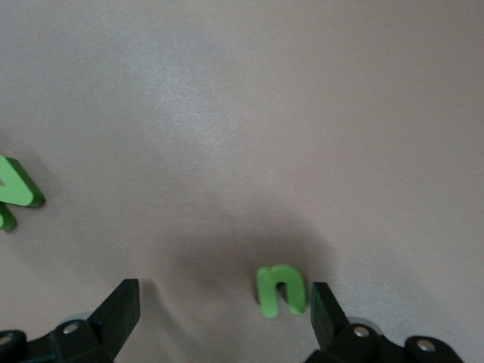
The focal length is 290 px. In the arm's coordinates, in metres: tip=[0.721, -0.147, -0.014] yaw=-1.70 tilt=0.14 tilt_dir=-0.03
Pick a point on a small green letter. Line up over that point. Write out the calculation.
Small green letter: pixel (281, 274)
Spot straight below the gripper: (226, 295)
Gap right in the picture ≈ 0.030 m
Gap up in the picture ≈ 0.016 m
Picture right, in the arm's axes = (cos(yaw), sin(yaw)) = (cos(-1.70), sin(-1.70)) = (-0.129, -0.992)
Picture up, in the arm's axes = (-sin(yaw), cos(yaw)) = (0.992, -0.129)
Move = gap right · picture right + gap up · picture up = 0.030 · (-0.129, -0.992) + 0.016 · (0.992, -0.129) = (0.012, -0.032) m
New position = tip + move = (0.721, -0.147) + (0.012, -0.032) = (0.733, -0.179) m
Length of the move = √(0.012² + (-0.032)²) = 0.034 m
Lined up already (within 0.02 m)? 0.034 ≥ 0.02, so no
